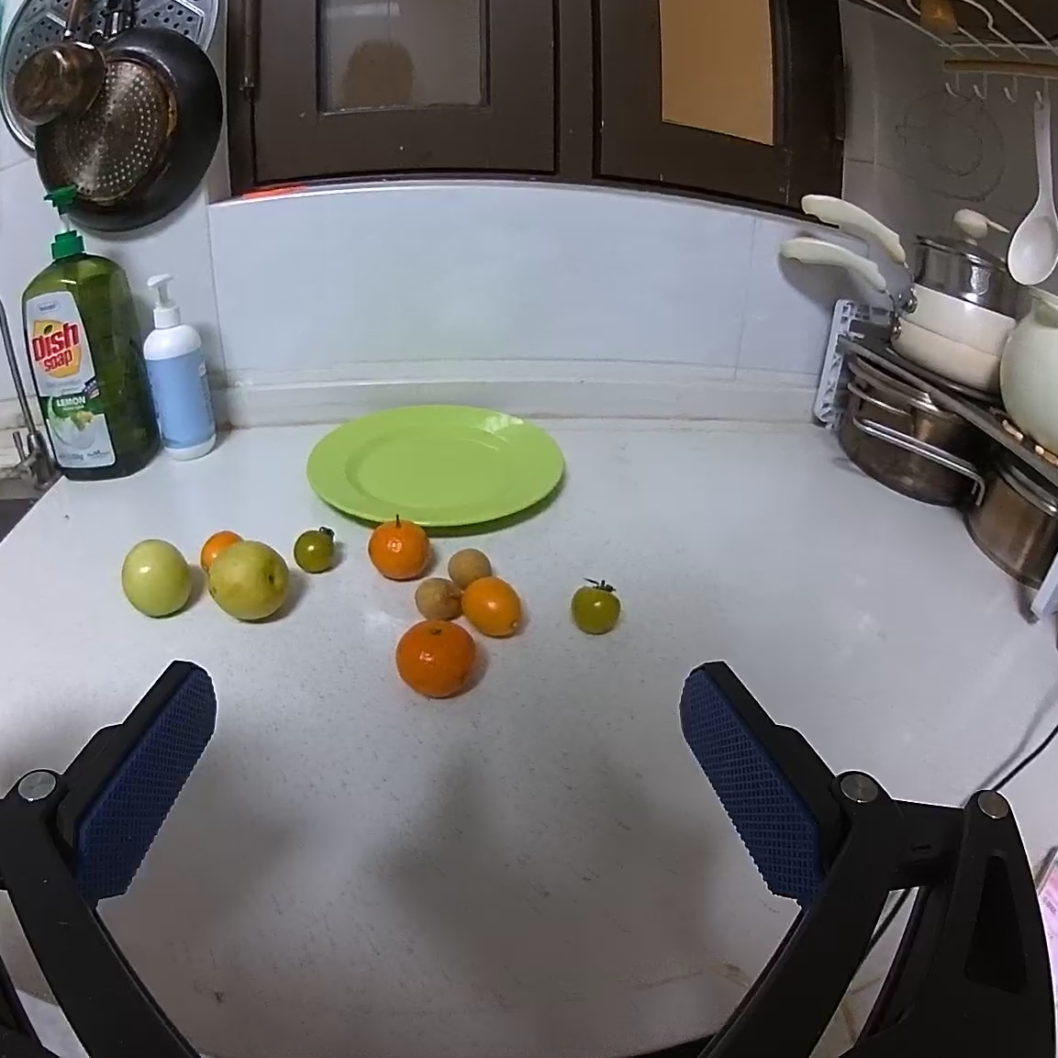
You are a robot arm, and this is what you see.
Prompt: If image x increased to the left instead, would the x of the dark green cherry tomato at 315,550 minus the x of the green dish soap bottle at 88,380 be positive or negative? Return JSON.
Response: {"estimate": "negative"}

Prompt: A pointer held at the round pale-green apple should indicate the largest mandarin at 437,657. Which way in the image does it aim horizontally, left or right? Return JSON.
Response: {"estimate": "right"}

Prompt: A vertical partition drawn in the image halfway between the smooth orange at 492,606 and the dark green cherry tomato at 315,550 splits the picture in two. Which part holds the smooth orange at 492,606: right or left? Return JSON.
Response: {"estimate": "right"}

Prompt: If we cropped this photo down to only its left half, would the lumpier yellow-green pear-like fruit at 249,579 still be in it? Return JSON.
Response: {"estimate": "yes"}

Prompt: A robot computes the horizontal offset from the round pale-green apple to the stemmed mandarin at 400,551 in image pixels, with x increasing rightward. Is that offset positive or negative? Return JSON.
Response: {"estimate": "positive"}

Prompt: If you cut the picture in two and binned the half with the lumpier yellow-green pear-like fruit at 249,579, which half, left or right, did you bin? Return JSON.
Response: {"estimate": "left"}

